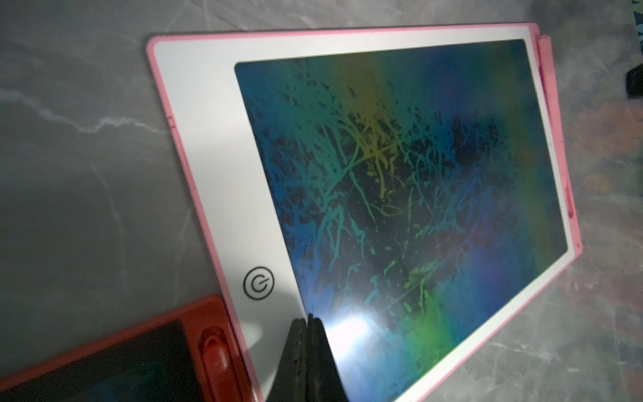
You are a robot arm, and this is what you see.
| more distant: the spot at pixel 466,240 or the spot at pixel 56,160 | The spot at pixel 466,240. |
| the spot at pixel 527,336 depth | 165mm. |
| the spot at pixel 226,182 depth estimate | 87mm. |
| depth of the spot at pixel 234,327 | 86mm. |
